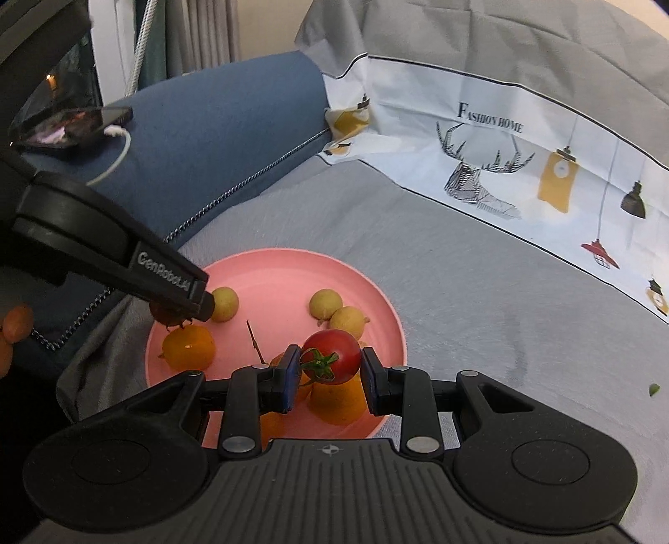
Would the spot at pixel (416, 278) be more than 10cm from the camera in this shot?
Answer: Yes
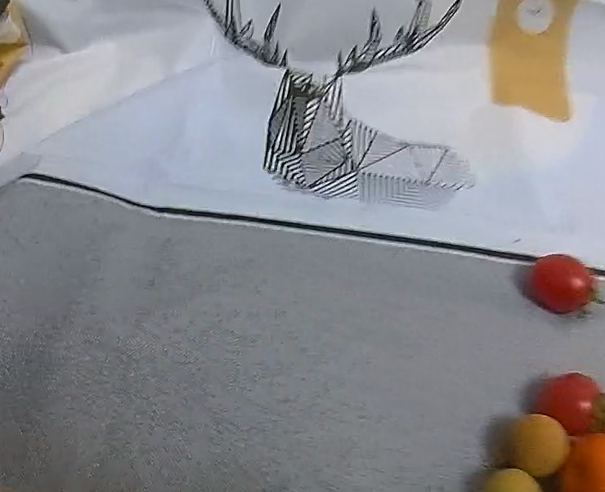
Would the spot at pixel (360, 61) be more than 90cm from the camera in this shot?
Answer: No
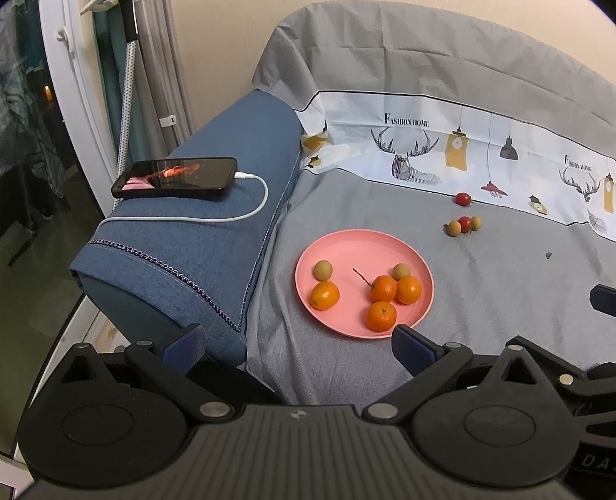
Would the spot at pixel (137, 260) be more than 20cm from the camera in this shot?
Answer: Yes
